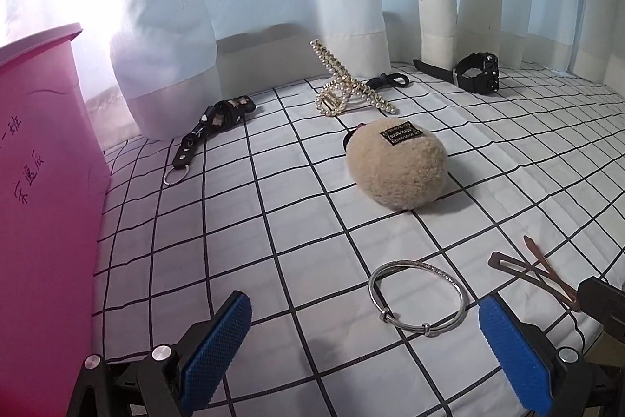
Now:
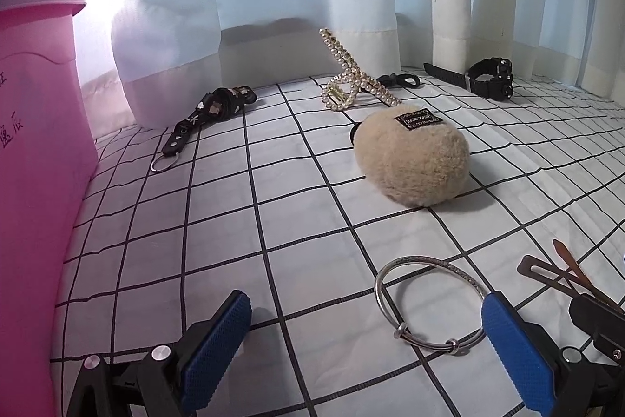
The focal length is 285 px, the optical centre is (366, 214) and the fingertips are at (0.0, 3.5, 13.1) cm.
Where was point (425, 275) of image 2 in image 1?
[408, 270]
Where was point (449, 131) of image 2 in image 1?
[428, 143]
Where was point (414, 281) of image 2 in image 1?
[399, 275]
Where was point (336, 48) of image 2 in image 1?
[327, 58]
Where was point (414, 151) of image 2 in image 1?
[396, 165]
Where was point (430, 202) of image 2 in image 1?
[412, 206]
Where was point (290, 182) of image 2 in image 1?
[292, 191]
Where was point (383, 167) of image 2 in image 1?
[371, 179]
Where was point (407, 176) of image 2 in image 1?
[391, 187]
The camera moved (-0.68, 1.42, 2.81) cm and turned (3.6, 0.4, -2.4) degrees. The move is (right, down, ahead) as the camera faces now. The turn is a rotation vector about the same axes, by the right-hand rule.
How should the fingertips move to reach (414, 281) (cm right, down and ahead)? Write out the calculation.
In image 1: (399, 275)
Lens distortion: small
Without the rotation = (399, 275) rotated by (-3.6, -0.4, 2.4) degrees = (394, 295)
Parallax in x = 394 - 414 = -20 px
Pixels from centre = 394 - 366 = 28 px
Depth = (focal length · move right - pixels from centre · move ahead) / parallax = (285 · (-0.68) - 28 · 2.81) / (-20) = (-193.8 - 78.68) / (-20) = -272.48 / (-20) = 13.6 cm
Right of the camera = (x - centre x) · depth / focal length = (414 - 366) · 13.6 / 285 = 2.3 cm
Down from the camera = (y - centre y) · depth / focal length = (281 - 214) · 13.6 / 285 = 3.2 cm
Offset = (right, down, depth) - fingertips = (2.3, 3.2, 13.6) - (0.0, 3.5, 13.1) = (2.3, -0.3, 0.5) cm
Between the fingers? maybe
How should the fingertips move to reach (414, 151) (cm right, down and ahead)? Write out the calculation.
In image 1: (396, 165)
Lens distortion: small
Without the rotation = (396, 165) rotated by (-3.6, -0.4, 2.4) degrees = (395, 185)
Parallax in y = 185 - 151 = 34 px
Pixels from centre = 185 - 214 = -29 px
Depth = (focal length · move down - pixels from centre · move ahead) / parallax = (285 · 1.42 - (-29) · 2.81) / 34 = (404.7 - (-81.49)) / 34 = 486.19 / 34 = 14.3 cm
Right of the camera ≈ 2.5 cm
Down from the camera ≈ -3.3 cm
Offset = (right, down, depth) - fingertips = (2.5, -3.3, 14.3) - (0.0, 3.5, 13.1) = (2.5, -6.8, 1.2) cm
Between the fingers? no
